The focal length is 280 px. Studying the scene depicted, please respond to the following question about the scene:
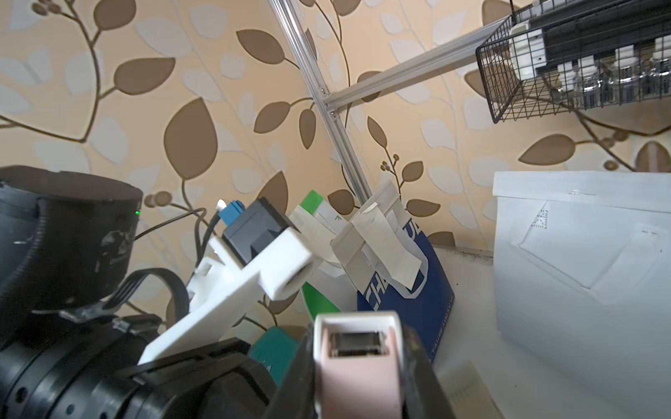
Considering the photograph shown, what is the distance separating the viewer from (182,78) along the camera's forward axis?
563mm

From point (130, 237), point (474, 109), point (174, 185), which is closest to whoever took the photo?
point (130, 237)

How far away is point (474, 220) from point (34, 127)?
80.2cm

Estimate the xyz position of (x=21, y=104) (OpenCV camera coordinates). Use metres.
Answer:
(-0.466, -0.148, 0.442)

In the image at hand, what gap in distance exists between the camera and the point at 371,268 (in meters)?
0.408

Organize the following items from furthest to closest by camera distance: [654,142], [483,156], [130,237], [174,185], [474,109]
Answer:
1. [174,185]
2. [483,156]
3. [474,109]
4. [654,142]
5. [130,237]

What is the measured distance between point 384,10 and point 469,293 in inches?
21.49

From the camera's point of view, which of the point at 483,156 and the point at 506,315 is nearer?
the point at 506,315

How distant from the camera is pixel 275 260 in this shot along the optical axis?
0.530ft

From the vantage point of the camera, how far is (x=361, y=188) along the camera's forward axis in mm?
823

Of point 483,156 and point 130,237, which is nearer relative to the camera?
point 130,237

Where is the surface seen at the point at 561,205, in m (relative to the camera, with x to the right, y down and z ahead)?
(0.286, -0.005, 0.337)

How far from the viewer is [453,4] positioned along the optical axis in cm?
42.5

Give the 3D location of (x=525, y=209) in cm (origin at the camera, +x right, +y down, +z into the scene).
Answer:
(26.7, -0.1, 37.7)

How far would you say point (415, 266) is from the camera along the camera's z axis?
18.23 inches

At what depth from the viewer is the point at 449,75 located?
1.602 ft

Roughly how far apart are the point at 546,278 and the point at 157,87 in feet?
2.324

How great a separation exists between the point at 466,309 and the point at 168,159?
0.632 meters

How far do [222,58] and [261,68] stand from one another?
8.8 cm

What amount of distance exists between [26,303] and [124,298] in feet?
0.139

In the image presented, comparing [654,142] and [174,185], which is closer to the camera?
[654,142]

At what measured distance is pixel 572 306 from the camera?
1.106ft

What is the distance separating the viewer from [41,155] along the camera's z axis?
45.9cm
